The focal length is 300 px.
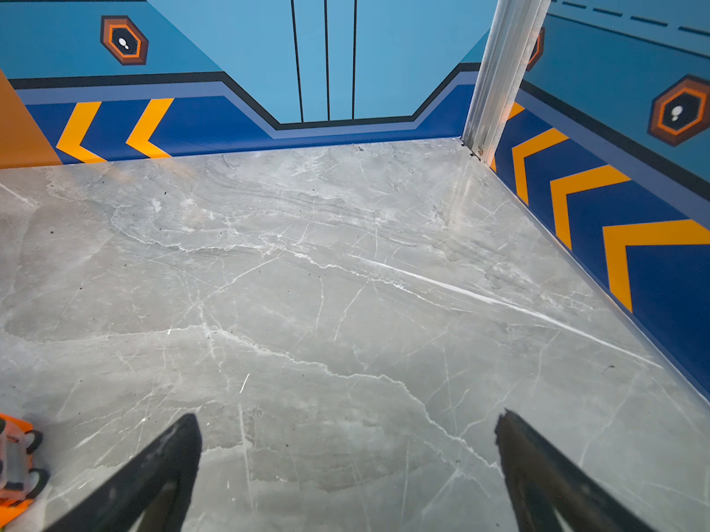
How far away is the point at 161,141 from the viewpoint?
15.59 inches

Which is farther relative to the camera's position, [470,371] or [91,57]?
[91,57]

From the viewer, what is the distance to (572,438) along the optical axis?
17.7 centimetres

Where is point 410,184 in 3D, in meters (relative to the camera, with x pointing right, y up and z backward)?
(0.064, 0.090, -0.347)

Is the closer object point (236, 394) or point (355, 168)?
point (236, 394)

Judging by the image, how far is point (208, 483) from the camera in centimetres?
15.6

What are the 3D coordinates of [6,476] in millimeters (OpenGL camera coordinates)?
(-160, -91, -137)

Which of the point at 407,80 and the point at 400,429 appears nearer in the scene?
the point at 400,429

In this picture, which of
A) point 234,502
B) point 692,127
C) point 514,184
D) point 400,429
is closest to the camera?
point 234,502

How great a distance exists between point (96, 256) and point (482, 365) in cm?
32.4

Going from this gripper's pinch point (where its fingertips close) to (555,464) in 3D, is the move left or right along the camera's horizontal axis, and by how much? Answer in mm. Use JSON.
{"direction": "right", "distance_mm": 50}

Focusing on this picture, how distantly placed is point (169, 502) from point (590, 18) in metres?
0.458

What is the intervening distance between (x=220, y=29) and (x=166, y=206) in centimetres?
20.1

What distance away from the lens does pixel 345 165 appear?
371 millimetres

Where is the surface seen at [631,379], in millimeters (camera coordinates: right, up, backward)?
(181, -69, -201)

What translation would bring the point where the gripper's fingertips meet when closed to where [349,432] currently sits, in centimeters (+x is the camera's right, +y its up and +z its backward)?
(0.0, -4.2, -7.9)

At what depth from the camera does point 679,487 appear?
164mm

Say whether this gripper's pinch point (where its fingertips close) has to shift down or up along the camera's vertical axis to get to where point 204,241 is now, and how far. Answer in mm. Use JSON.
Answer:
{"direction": "up", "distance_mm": 69}

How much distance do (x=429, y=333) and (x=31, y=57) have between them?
0.493 meters

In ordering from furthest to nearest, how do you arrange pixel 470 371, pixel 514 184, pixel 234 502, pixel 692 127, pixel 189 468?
1. pixel 514 184
2. pixel 692 127
3. pixel 470 371
4. pixel 234 502
5. pixel 189 468

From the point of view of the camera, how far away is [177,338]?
0.685 ft

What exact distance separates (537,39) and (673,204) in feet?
0.783

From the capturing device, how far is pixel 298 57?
36.3 cm

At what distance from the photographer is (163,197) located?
31.5 centimetres

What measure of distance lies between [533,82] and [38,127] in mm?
618

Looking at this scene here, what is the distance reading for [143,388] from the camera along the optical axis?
0.186 m

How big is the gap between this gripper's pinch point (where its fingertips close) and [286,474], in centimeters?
9.2
